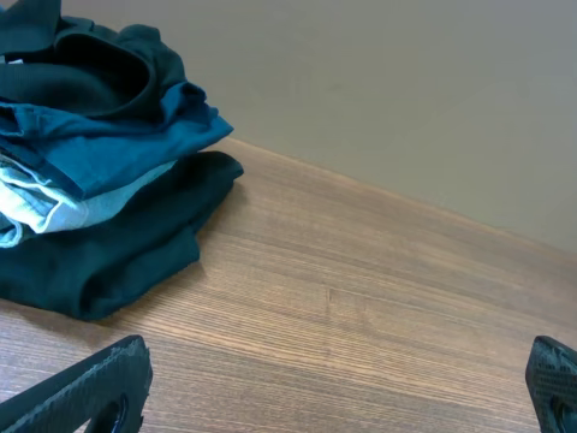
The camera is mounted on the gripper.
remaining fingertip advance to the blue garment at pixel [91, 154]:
181 millimeters
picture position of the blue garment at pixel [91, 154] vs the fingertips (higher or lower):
higher
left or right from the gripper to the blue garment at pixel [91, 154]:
left
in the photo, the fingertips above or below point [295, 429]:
above
